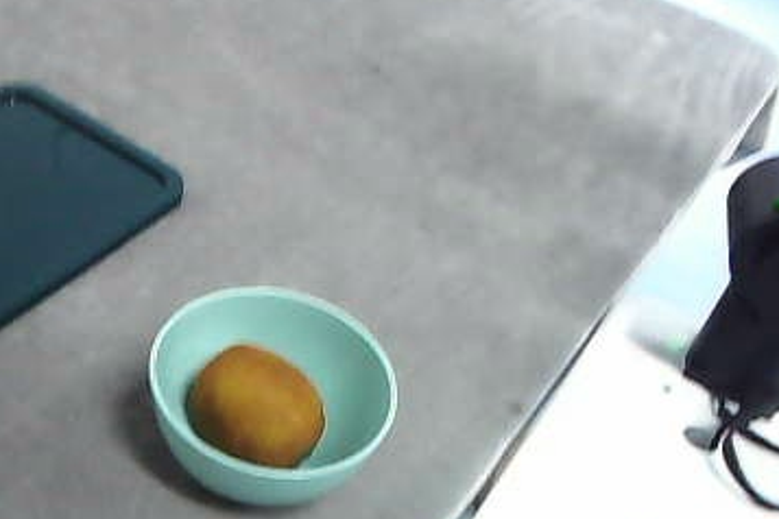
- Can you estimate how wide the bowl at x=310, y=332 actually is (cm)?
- 11.9 centimeters.
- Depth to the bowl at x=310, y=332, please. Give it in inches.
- 20.3 inches.
